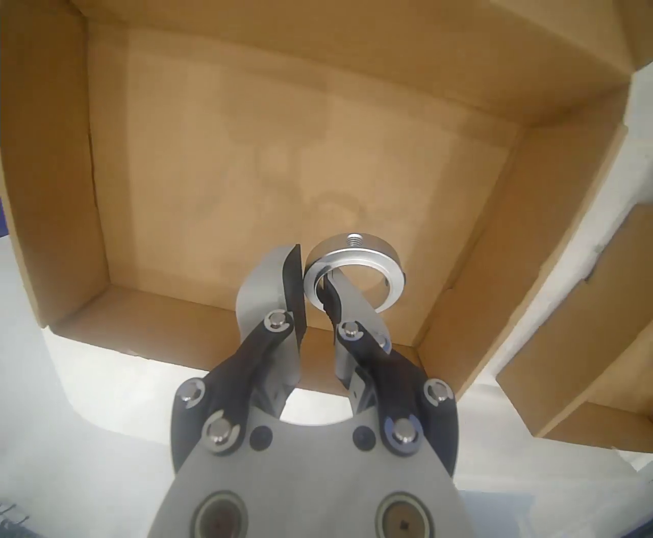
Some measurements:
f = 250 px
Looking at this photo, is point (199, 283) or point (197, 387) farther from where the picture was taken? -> Point (199, 283).
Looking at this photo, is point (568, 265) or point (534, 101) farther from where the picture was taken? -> Point (568, 265).
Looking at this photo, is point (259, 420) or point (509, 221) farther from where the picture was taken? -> Point (509, 221).
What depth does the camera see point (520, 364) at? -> 23.7cm.
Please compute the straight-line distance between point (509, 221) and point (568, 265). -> 11.0cm.
